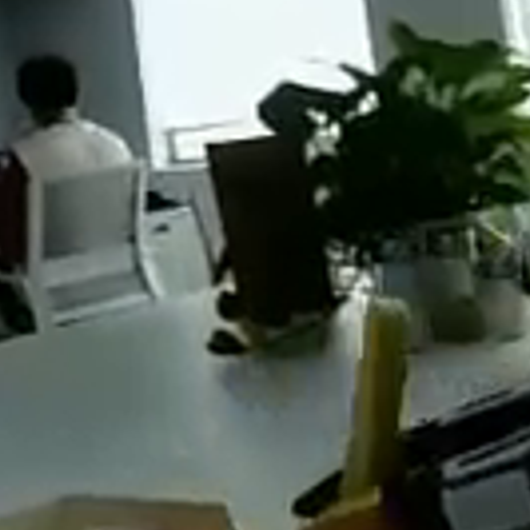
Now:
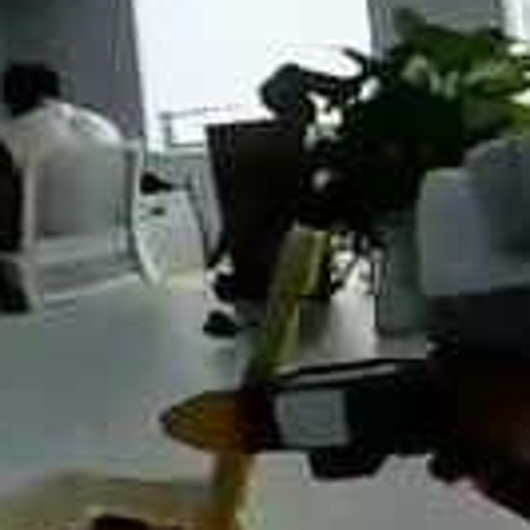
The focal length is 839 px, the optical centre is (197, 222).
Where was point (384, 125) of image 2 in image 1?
[384, 139]
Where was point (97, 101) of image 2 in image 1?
[103, 120]
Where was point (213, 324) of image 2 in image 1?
[217, 342]
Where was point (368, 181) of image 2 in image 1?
[370, 196]
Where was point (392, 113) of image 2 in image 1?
[391, 127]
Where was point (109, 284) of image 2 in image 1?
[115, 303]
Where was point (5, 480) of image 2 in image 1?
[10, 502]
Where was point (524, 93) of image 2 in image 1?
[522, 104]
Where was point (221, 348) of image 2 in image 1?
[226, 366]
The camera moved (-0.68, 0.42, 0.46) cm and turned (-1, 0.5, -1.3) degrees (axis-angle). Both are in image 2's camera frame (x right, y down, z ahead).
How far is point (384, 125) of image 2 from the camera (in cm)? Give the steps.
Same point in image 1: (384, 139)
Lens distortion: small
Without the rotation = (384, 139) rotated by (1, -0.5, 1.3) degrees = (379, 129)
Shift in x = 379 − 384 = -5 px, too small to triangulate
Estimated depth ≈ 91.6 cm
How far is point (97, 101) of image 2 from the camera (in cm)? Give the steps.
Same point in image 1: (103, 120)
Lens distortion: small
Without the rotation = (103, 120) rotated by (1, -0.5, 1.3) degrees = (98, 103)
Shift in y = 103 − 101 = 2 px, too small to triangulate
Estimated depth ≈ 471.5 cm
